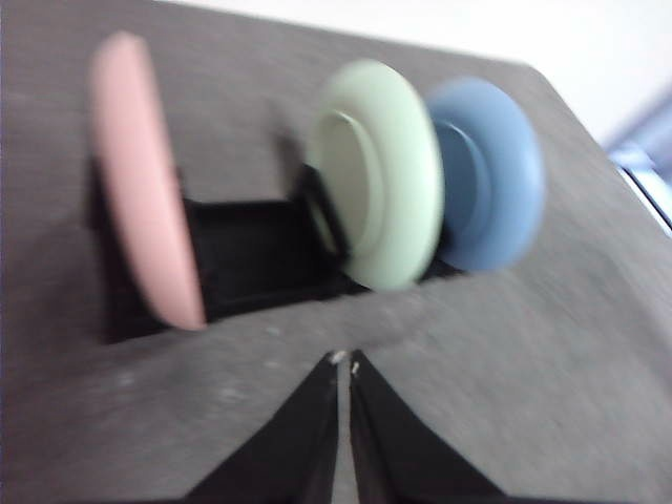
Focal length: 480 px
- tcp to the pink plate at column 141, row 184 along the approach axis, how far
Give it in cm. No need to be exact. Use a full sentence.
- The fingertips would draw level with the pink plate at column 141, row 184 after a forward move of 13 centimeters.
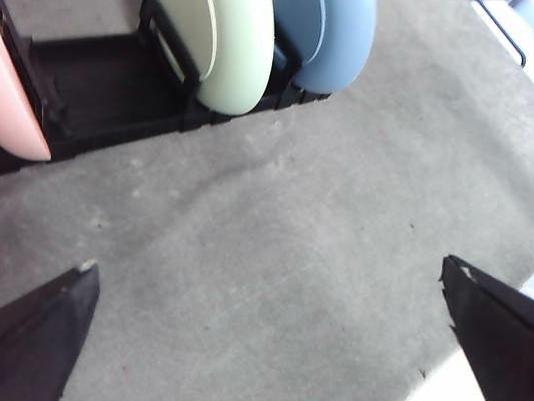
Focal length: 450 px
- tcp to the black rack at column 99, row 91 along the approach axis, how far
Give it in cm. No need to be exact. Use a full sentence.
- The fingertips would draw level with the black rack at column 99, row 91 after a forward move of 33 centimeters.
